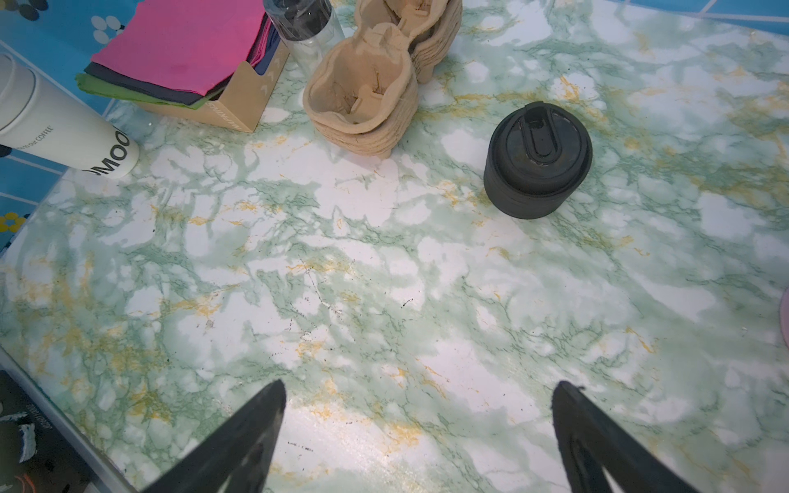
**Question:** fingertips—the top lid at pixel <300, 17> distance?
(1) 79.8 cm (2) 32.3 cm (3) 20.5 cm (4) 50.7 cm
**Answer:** 2

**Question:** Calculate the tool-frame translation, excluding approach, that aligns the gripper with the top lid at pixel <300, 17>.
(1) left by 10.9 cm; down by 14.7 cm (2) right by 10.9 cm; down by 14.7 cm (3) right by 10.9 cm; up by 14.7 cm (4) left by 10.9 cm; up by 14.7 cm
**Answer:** 4

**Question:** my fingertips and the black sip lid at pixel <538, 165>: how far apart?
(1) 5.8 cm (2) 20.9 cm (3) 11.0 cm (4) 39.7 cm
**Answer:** 2

